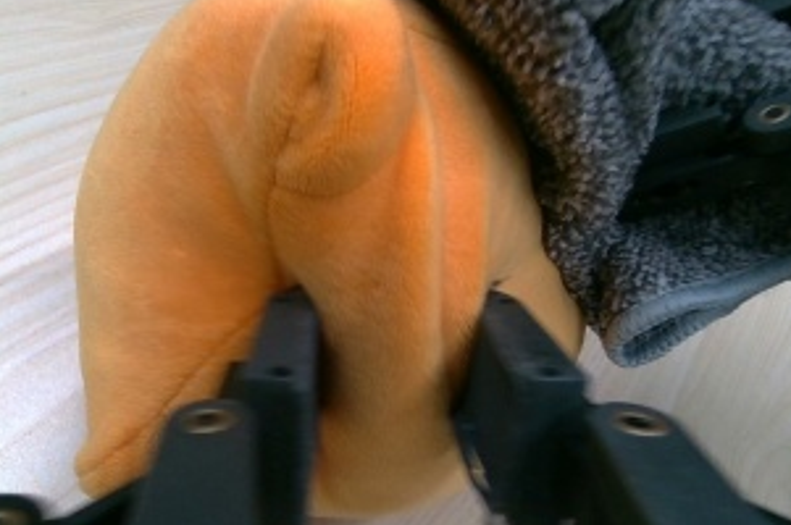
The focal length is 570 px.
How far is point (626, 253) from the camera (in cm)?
13.2
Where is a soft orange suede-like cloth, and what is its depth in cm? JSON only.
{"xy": [308, 158], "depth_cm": 7.8}
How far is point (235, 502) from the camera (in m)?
0.056
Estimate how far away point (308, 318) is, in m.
0.090
